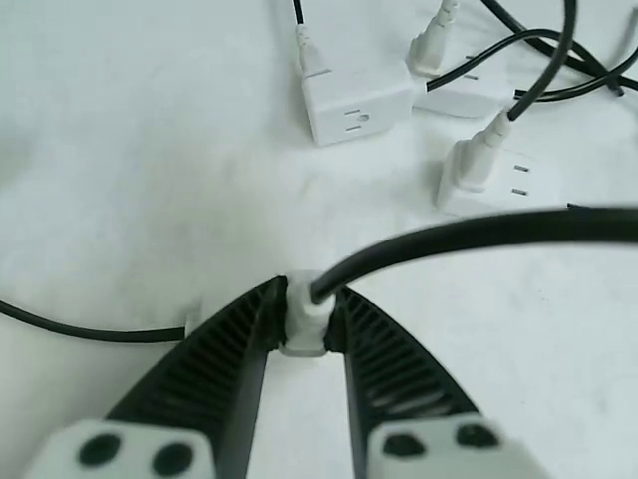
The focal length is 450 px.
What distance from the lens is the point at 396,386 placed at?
93mm

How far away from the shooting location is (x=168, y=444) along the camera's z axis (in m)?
0.073

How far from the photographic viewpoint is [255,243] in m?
0.207

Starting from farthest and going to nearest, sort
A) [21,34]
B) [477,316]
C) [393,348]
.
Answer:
[21,34] > [477,316] > [393,348]

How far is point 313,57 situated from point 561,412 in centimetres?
19.2

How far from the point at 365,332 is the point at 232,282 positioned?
10.3 cm

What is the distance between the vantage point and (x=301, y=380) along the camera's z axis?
187 millimetres

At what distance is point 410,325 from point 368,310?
8.1 centimetres

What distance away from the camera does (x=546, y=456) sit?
18.0 cm

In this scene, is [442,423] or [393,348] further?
[393,348]

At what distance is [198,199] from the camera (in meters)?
0.214

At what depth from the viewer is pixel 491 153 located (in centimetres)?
18.0

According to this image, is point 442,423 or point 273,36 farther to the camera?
point 273,36

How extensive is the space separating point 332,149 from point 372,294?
7.7 cm

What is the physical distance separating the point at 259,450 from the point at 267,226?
95 mm

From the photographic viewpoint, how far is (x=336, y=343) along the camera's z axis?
0.124m

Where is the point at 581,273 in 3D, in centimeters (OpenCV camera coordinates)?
(11.6, 1.6, 20.8)

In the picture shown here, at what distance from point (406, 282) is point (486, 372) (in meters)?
0.050

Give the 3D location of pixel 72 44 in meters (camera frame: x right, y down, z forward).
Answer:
(-0.139, -0.106, 0.244)

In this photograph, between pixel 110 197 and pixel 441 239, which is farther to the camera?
pixel 110 197

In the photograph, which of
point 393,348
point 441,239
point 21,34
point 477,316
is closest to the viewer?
point 441,239

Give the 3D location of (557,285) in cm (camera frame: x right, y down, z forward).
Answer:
(10.4, 2.1, 20.6)

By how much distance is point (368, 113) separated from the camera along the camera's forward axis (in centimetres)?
21.0
